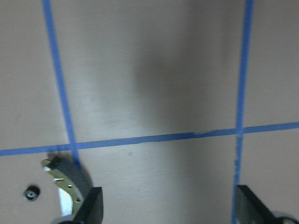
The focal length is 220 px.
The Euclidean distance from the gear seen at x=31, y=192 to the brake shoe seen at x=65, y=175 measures 8 cm.
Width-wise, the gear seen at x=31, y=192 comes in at 2 cm.
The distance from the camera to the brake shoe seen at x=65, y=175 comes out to 29 cm.
